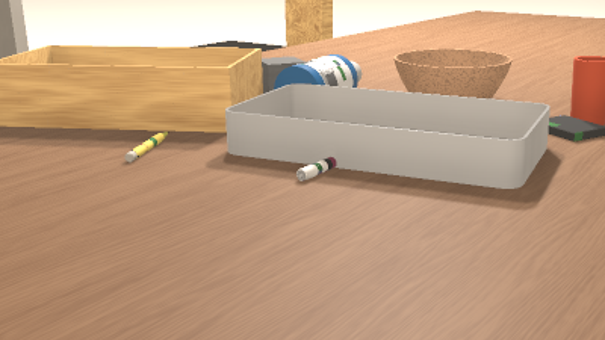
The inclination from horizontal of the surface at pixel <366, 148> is 90 deg.
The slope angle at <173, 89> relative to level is 90 deg.
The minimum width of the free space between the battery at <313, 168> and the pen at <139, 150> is 160mm.
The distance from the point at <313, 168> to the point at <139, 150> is 175mm.
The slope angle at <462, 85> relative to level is 65 deg.
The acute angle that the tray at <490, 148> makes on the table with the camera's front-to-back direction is 62 deg.
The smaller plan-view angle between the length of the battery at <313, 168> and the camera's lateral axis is 52 deg.
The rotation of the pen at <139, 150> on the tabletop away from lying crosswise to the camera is 78 deg.
